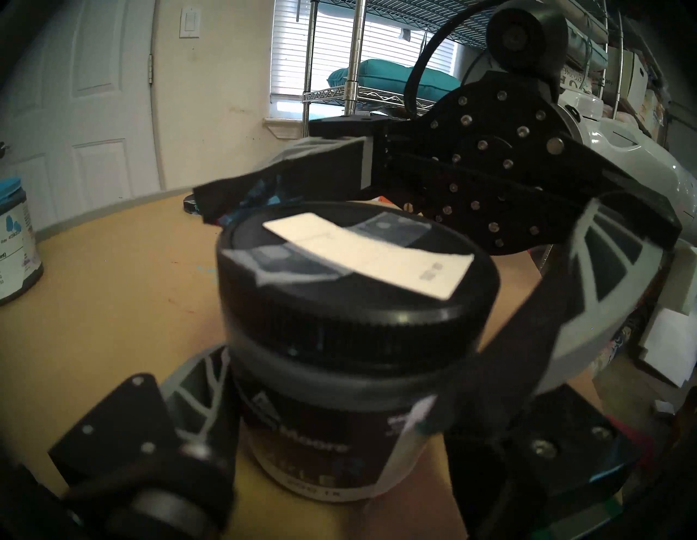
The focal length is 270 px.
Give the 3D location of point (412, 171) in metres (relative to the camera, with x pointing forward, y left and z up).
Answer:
(0.130, -0.032, 0.048)

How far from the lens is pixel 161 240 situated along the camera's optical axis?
0.740ft

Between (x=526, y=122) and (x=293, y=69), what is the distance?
1164mm

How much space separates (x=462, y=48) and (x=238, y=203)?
1.54 metres

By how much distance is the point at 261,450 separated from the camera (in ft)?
0.24

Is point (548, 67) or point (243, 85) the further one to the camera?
point (243, 85)

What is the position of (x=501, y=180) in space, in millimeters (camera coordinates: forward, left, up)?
(106, -65, 37)

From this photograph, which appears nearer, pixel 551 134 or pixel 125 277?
pixel 551 134

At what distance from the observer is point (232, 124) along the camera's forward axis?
35.79 inches

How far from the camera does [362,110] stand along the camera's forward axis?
678 mm

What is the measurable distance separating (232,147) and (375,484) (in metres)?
1.11

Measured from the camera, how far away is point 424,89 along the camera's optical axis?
2.221ft

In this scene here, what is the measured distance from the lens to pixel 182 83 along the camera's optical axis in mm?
779

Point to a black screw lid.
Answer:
(350, 272)

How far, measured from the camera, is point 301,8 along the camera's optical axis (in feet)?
2.75

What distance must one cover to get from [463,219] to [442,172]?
0.083 feet

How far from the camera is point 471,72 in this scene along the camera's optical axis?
115.5 cm

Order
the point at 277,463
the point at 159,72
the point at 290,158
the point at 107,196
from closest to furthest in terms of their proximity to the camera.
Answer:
the point at 277,463
the point at 290,158
the point at 159,72
the point at 107,196
